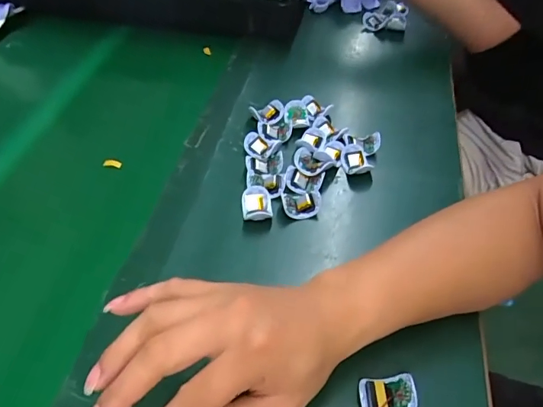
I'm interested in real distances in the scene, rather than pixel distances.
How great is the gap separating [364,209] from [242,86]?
0.814 feet

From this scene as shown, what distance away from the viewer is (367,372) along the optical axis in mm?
348

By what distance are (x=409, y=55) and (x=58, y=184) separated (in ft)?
2.190

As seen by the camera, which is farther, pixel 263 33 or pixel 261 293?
pixel 263 33

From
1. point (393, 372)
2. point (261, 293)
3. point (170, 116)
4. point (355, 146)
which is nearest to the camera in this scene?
point (261, 293)

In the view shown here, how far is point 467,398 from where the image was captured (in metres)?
0.330

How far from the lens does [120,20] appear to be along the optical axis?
0.746m

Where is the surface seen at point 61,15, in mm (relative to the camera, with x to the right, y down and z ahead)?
(-351, -316, 758)

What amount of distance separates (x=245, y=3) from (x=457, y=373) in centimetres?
55.9

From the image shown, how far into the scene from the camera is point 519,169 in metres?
0.777

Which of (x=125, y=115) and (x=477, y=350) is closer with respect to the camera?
(x=477, y=350)

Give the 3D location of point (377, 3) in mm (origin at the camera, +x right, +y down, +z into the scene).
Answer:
(194, -367, 786)

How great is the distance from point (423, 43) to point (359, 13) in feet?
0.511

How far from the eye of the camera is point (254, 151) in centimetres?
52.4

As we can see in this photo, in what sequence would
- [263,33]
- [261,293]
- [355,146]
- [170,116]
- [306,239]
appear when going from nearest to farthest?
1. [261,293]
2. [306,239]
3. [355,146]
4. [263,33]
5. [170,116]

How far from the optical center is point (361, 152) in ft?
1.680

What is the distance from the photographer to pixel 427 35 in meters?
0.668

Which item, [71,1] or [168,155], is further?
[168,155]

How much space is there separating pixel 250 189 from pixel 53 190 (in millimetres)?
522

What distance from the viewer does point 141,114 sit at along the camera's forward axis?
0.815 meters

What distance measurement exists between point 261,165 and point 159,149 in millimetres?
394

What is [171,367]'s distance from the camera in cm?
25.1

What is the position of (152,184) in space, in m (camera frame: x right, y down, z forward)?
(-0.229, -0.038, 0.860)
